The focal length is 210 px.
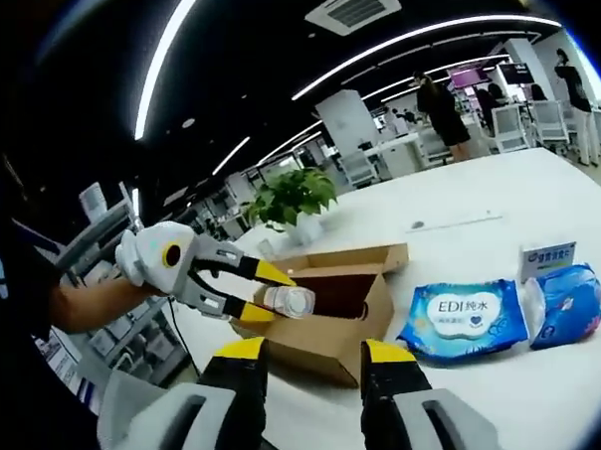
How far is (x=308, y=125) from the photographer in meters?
5.744

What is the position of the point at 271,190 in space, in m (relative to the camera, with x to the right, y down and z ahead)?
(-0.107, -0.127, 0.755)

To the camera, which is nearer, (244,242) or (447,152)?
(244,242)

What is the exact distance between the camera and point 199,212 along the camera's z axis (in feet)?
19.573

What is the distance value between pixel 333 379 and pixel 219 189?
661.5 cm

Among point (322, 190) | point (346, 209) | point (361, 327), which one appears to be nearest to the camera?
point (361, 327)

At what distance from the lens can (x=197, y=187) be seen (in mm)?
5951

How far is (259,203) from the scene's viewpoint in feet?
2.659

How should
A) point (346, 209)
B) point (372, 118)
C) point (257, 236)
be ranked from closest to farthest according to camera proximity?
1. point (346, 209)
2. point (257, 236)
3. point (372, 118)

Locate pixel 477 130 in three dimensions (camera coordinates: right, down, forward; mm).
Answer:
(2288, -1335, 1849)

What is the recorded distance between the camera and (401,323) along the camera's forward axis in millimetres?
287

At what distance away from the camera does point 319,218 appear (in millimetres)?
1126

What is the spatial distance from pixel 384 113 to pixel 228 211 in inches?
219.29

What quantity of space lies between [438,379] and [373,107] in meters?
7.033

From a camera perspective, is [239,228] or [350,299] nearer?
[350,299]

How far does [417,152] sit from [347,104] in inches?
122.43

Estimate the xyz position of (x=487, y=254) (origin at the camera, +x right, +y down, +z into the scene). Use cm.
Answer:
(35.7, 4.9, 28.5)

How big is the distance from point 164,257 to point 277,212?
611mm

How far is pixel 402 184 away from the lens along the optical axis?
934 mm

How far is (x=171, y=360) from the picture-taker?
1.728 metres

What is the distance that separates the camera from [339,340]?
0.221m

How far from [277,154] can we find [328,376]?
6285mm

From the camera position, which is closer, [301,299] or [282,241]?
[301,299]
